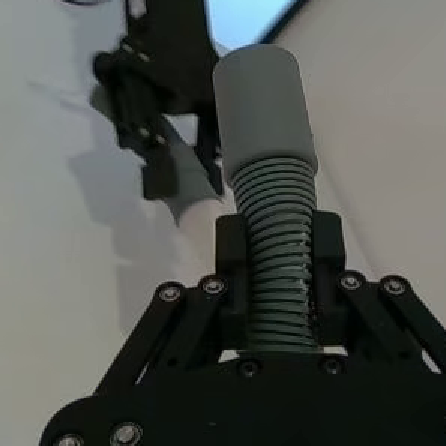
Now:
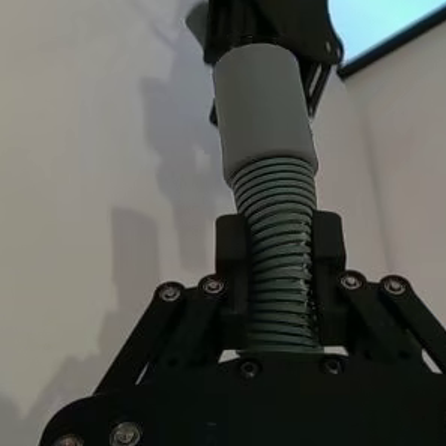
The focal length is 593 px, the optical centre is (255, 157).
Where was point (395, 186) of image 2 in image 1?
[334, 156]
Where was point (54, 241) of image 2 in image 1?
[37, 354]
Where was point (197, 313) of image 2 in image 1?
on the gripper
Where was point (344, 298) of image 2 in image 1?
on the gripper
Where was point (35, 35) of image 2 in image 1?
out of view
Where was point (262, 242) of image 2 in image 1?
on the gripper
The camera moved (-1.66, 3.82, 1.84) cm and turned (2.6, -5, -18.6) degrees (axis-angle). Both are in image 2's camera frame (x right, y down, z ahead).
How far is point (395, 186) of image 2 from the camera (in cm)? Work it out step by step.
Same point in image 1: (334, 156)
Lens distortion: small
Without the rotation = (334, 156) rotated by (-2.6, 5, 18.6) degrees = (378, 217)
Parallax in y = 217 − 186 = 31 px
Pixels from centre = 217 − 157 = 60 px
Depth = (focal length × move down − pixels from centre × move ahead) / parallax = (593 × 3.82 − 60 × 1.84) / 31 = (2265.26 − 110.4) / 31 = 2154.86 / 31 = 69.5 cm
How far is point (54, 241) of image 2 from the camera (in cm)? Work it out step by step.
Same point in image 1: (37, 354)
Lens distortion: small
Without the rotation = (37, 354) rotated by (-2.6, 5, 18.6) degrees = (37, 306)
Parallax in y = 306 − 241 = 65 px
Pixels from centre = 306 − 157 = 149 px
Depth = (focal length × move down − pixels from centre × move ahead) / parallax = (593 × 3.82 − 149 × 1.84) / 65 = (2265.26 − 274.16) / 65 = 1991.1 / 65 = 30.6 cm
